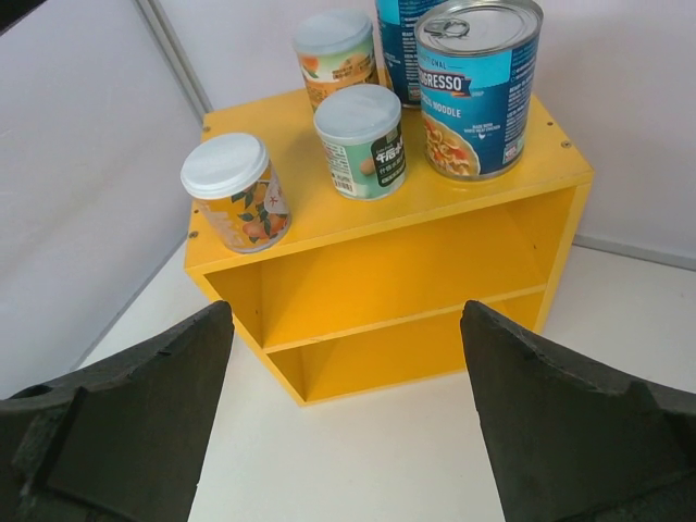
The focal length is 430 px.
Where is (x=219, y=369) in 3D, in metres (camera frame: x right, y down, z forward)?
(-0.042, 0.034, 0.134)

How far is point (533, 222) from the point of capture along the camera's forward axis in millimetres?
461

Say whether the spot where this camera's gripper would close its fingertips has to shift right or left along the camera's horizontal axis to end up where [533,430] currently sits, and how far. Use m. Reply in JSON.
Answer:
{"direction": "right", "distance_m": 0.042}

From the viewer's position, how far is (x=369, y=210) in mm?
358

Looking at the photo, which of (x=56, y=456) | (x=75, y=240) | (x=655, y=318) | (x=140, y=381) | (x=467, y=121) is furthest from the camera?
(x=75, y=240)

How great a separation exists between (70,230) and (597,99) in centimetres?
85.1

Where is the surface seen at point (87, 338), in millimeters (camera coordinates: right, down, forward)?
(-517, 153, 824)

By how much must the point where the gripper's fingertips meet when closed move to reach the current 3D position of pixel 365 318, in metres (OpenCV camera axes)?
(0.018, 0.048, 0.331)

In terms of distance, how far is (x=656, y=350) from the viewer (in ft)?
1.897

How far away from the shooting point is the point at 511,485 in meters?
0.106

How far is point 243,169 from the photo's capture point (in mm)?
301

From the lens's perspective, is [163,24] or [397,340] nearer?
[397,340]

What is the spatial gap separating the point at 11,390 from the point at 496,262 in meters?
0.818

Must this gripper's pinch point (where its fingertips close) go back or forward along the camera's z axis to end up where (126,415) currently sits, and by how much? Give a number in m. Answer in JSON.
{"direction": "back", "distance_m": 0.072}

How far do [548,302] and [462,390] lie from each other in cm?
18.3

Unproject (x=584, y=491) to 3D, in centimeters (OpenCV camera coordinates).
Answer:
(4.1, 4.1, 7.5)

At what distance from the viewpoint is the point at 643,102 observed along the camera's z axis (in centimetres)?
52.0

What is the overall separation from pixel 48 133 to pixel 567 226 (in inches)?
29.95

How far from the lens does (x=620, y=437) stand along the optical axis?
0.209ft

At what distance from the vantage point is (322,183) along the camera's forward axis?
15.33 inches

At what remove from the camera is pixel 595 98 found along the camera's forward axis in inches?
21.34

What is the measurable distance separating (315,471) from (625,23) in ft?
2.164

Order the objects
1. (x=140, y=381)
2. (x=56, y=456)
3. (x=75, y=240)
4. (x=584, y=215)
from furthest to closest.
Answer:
(x=75, y=240) → (x=584, y=215) → (x=140, y=381) → (x=56, y=456)

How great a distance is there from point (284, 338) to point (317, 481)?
221 mm

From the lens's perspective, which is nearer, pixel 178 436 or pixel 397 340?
pixel 178 436

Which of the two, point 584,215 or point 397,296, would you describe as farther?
point 584,215

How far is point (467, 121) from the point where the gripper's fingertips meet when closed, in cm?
21.7
